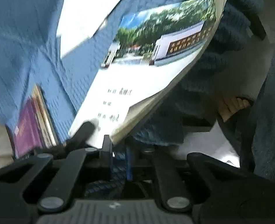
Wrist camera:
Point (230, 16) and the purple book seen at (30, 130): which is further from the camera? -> the purple book seen at (30, 130)
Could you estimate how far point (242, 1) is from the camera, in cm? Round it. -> approx. 30 centimetres
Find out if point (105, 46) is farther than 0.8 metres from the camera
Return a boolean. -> false
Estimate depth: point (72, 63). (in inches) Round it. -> approx. 16 inches
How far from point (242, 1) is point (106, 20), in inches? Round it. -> approx. 9 inches
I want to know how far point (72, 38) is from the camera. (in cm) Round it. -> approx. 41 centimetres
